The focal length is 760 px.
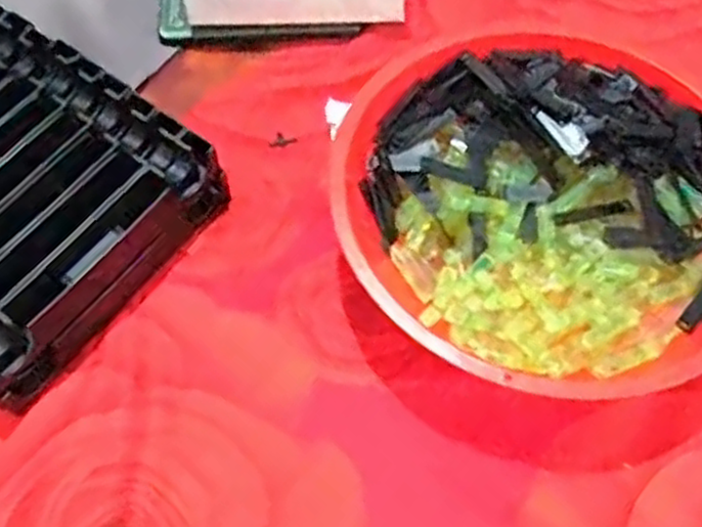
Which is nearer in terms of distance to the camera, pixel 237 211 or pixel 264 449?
pixel 264 449

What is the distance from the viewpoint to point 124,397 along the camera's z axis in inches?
17.88

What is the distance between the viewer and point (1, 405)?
0.45m

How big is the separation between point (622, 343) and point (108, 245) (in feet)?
1.00

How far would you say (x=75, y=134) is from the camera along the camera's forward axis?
1.583 ft

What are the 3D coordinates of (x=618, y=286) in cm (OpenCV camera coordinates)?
(15.7, 1.3, 45.7)

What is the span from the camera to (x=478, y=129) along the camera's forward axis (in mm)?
477

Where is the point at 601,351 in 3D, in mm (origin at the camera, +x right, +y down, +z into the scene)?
(141, 49, 438)

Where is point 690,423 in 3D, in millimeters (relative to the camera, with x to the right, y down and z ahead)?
(195, 92, 453)

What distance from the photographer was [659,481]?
1.437 feet

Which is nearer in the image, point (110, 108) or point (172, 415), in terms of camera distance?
point (172, 415)

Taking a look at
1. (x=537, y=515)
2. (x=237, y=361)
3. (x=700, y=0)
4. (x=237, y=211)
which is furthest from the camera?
(x=700, y=0)

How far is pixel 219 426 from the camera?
0.45 m

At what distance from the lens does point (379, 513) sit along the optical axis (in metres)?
0.43

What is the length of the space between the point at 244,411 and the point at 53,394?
0.12m

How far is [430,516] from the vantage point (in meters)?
0.42

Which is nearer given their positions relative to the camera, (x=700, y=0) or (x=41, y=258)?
(x=41, y=258)

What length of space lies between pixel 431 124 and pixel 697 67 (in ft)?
0.77

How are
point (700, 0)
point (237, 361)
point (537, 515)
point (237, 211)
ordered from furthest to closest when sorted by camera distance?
point (700, 0) > point (237, 211) > point (237, 361) > point (537, 515)

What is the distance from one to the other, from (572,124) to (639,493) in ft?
0.71

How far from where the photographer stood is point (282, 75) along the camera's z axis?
575 millimetres

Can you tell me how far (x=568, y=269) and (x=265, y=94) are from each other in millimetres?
257

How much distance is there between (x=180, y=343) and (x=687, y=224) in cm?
31.0
